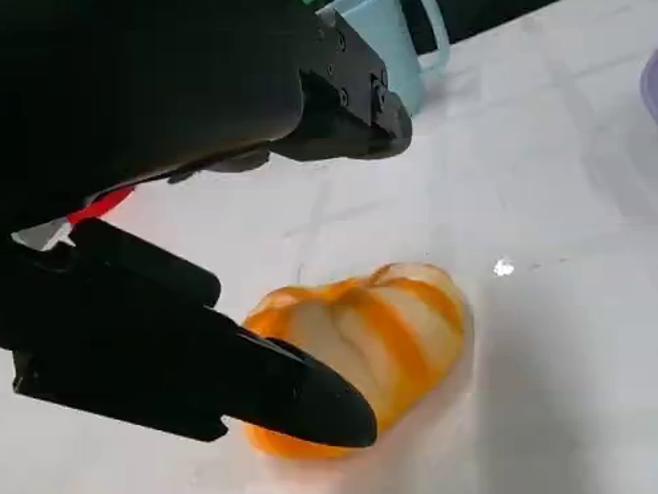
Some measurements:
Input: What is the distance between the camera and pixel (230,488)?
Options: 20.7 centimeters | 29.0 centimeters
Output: 20.7 centimeters
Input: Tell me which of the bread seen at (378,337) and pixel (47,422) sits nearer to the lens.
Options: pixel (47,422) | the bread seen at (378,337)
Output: the bread seen at (378,337)
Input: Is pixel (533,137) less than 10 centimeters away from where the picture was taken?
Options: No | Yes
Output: No
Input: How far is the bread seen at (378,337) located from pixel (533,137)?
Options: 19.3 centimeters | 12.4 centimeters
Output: 19.3 centimeters
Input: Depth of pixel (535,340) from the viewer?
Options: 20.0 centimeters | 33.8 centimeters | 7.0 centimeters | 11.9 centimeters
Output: 20.0 centimeters
